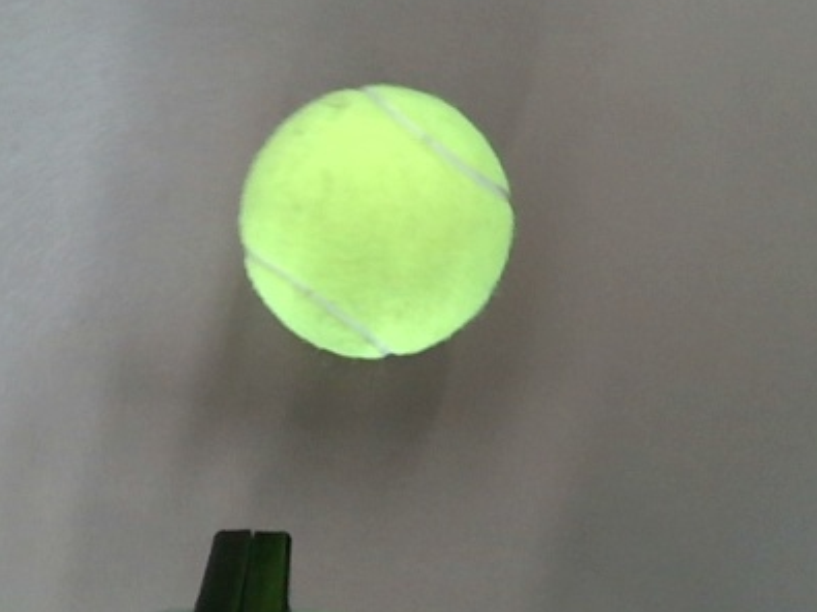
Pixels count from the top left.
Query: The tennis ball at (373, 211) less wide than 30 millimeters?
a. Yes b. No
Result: b. No
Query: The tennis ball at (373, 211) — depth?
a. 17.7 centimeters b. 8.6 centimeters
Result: a. 17.7 centimeters
